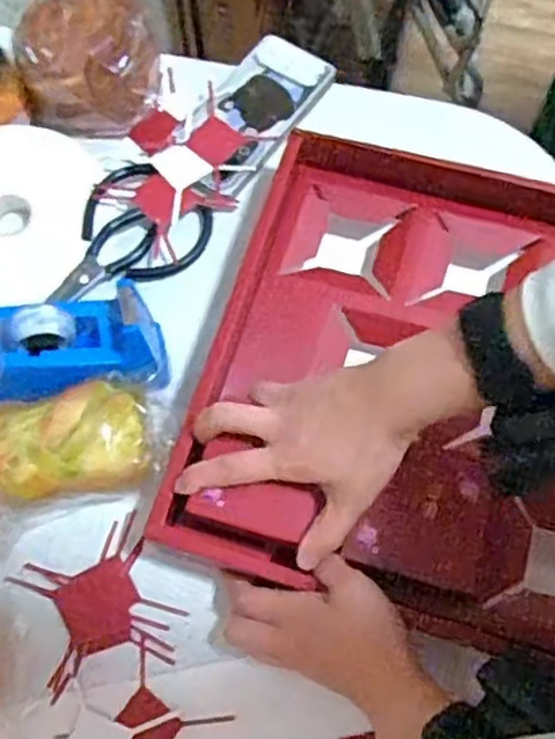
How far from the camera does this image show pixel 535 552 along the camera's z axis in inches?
20.64

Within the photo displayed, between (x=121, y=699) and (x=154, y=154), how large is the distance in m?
0.428

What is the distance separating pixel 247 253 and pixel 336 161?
102 millimetres

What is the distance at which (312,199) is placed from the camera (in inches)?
24.83

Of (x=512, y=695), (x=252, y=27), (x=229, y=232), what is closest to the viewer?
(x=512, y=695)

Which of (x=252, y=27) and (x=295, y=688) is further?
(x=252, y=27)

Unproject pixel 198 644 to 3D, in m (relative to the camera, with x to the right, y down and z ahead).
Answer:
(-0.054, 0.188, 0.516)

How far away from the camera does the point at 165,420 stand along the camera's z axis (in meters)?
0.556

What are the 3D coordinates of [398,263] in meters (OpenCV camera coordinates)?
(0.099, -0.086, 0.639)

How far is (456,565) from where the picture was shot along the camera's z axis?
487 mm

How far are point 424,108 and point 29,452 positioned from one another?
453mm

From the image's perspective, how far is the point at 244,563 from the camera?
48.6cm

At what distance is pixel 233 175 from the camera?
655mm

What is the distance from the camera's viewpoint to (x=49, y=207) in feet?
2.185

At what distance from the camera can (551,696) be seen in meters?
0.434

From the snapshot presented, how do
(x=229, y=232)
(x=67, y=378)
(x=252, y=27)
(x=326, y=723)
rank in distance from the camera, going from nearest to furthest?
1. (x=326, y=723)
2. (x=67, y=378)
3. (x=229, y=232)
4. (x=252, y=27)

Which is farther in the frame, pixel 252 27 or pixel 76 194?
pixel 252 27

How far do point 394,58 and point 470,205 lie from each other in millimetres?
895

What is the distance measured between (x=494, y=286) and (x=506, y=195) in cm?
7.0

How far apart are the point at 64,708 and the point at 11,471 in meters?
0.161

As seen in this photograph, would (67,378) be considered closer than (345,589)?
No

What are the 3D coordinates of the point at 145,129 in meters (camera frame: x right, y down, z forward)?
(-0.111, -0.201, 0.660)

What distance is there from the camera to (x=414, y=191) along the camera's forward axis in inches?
24.19
